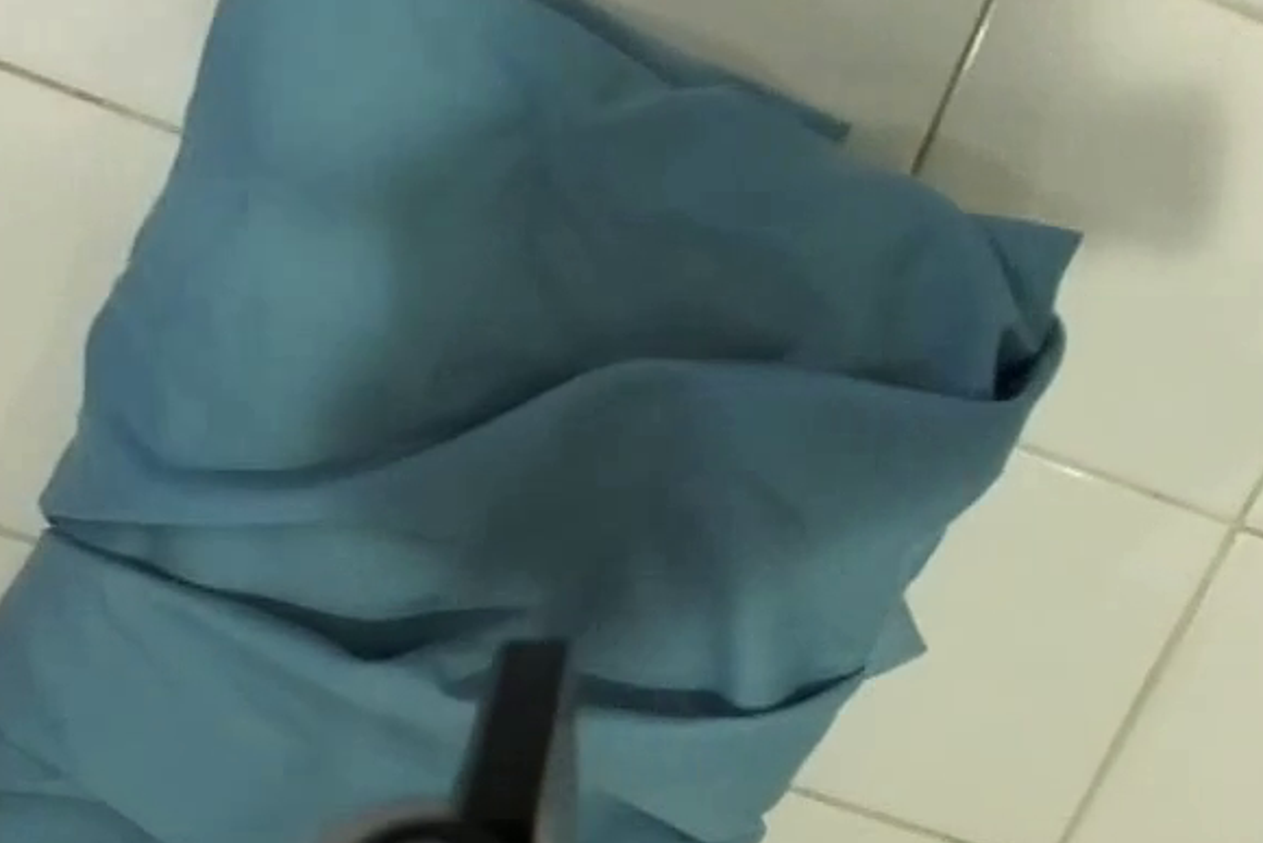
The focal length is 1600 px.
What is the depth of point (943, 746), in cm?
43.3
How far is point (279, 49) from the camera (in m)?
0.308
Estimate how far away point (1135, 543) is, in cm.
41.0
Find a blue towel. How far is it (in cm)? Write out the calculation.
Location: (530, 340)
Opposite edges: (83, 375), (863, 681)
Span in the image = √((863 − 83)² + (681 − 375)²) = 838 px
Physical span ≈ 18.2 cm
Depth = focal length × physical span ÷ span in the image = 1600 × 18.2 ÷ 838 = 34.7 cm
